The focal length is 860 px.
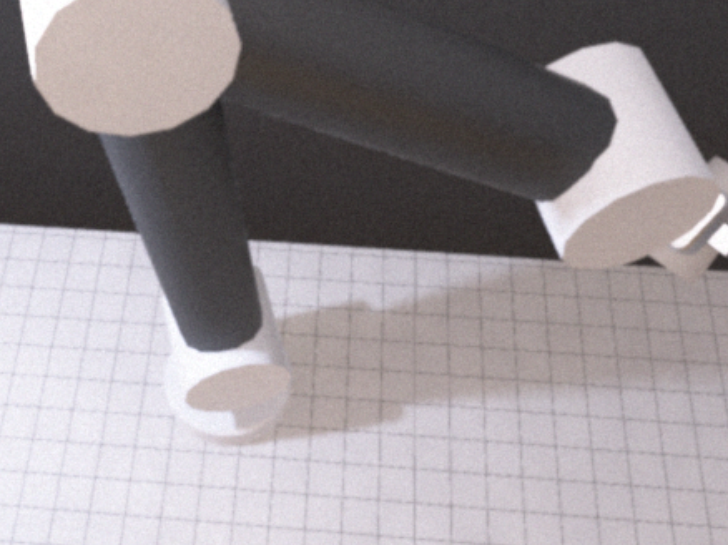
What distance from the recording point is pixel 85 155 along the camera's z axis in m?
1.125

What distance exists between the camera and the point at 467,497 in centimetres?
86.5

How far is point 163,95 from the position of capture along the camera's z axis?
0.436m

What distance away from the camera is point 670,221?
0.592 meters

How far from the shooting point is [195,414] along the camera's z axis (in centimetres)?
84.1

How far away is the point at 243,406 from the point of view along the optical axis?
2.655ft

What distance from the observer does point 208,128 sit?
0.508m

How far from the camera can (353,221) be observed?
1.250 metres

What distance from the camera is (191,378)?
740 mm
